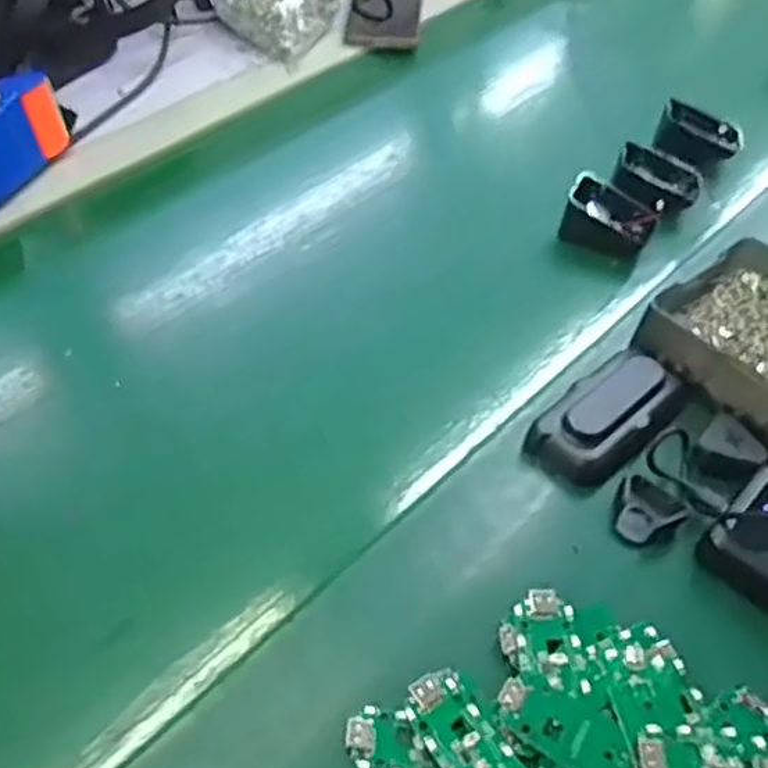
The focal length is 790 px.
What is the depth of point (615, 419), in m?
0.467
